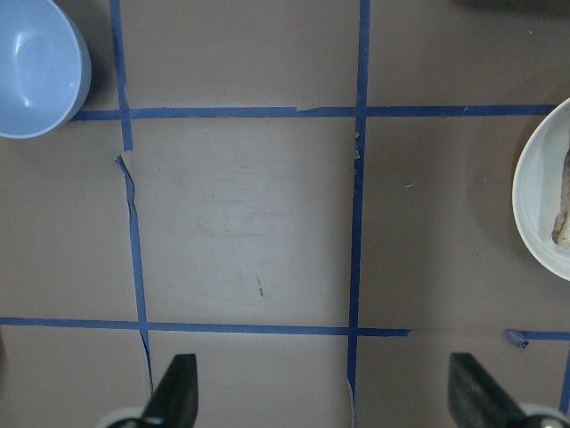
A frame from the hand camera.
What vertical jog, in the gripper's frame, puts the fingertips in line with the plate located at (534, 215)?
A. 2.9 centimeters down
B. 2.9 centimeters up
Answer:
B
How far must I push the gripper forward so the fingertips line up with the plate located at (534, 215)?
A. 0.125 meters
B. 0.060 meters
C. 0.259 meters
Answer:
C
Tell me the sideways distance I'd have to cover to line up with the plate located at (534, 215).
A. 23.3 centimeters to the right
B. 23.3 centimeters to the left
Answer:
A
